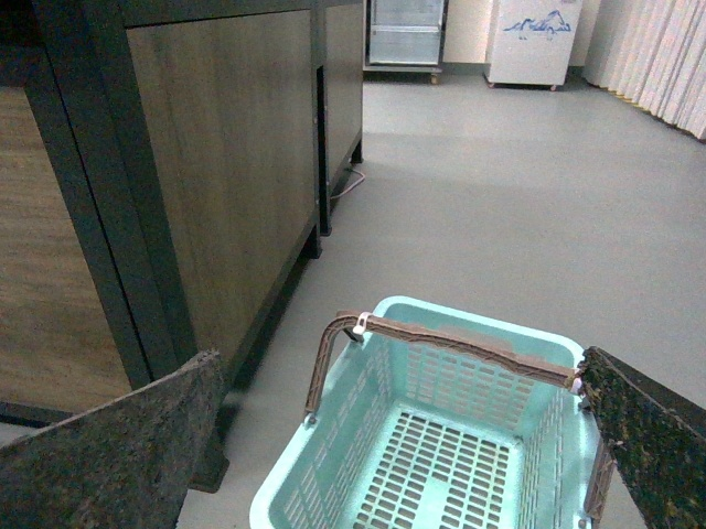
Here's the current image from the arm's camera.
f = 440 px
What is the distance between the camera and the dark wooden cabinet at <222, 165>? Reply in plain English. Looks like 20.3 inches.
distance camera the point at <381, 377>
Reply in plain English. About 24.6 inches.
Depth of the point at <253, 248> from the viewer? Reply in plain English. It's about 25.7 inches away.
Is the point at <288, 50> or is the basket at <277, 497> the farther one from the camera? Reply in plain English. My answer is the point at <288, 50>.
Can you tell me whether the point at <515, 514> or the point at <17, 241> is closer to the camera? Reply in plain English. The point at <17, 241> is closest.
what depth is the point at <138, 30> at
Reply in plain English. Estimated at 13.1 inches.
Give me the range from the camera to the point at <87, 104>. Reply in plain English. I'd estimate 12.2 inches.
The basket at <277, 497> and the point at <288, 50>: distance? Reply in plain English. 26.8 inches
